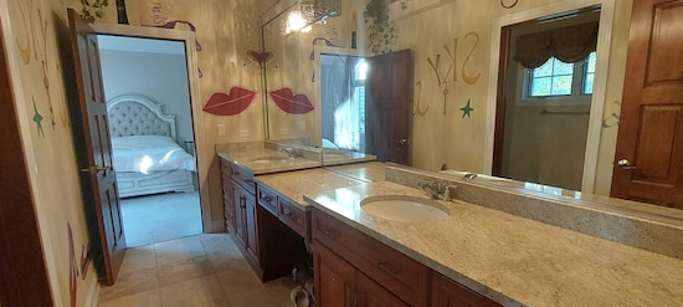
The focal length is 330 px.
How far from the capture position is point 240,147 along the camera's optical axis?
3.43 metres

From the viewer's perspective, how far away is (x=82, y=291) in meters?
1.99

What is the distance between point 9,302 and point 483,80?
1793 mm

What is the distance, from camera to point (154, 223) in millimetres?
3748

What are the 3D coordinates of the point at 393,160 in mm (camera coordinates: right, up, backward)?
(309, -46, -1957)

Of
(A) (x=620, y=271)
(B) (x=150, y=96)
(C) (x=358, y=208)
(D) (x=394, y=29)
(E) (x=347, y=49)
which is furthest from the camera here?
(B) (x=150, y=96)

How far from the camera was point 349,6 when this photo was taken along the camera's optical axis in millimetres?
2236

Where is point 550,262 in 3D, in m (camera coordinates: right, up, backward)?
(0.59, -0.31, -0.91)

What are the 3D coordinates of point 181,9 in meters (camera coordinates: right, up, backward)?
(-1.44, 1.30, -3.01)

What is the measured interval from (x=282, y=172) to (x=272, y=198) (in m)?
0.39

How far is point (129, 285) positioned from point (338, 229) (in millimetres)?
1959

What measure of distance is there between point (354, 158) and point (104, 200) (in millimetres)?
1878

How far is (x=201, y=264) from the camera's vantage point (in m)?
2.73

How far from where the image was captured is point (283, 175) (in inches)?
94.2

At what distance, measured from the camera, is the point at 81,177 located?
2.47m

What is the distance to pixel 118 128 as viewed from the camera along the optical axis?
19.4 ft

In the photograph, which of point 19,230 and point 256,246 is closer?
point 19,230

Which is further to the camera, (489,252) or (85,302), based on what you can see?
(85,302)

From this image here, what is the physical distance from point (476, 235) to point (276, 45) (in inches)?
110

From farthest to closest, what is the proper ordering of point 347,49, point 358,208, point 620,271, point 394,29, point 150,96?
point 150,96, point 347,49, point 394,29, point 358,208, point 620,271

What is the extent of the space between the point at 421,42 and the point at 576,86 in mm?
746

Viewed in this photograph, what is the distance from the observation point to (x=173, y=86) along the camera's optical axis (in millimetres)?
6290

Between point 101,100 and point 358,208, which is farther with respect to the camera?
point 101,100
